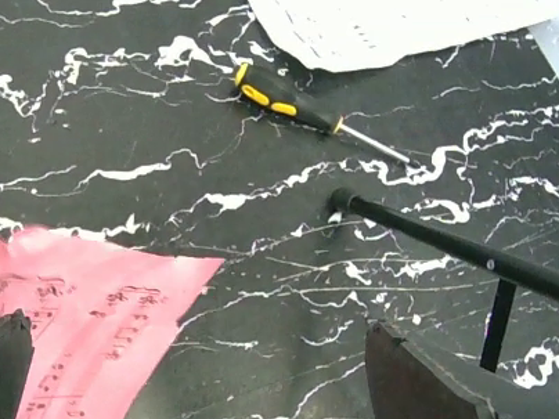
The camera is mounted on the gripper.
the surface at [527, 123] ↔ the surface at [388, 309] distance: 23.8 centimetres
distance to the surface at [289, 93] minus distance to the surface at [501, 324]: 13.3 centimetres
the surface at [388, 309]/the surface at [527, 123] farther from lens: the surface at [527, 123]
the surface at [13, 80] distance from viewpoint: 39.8 centimetres
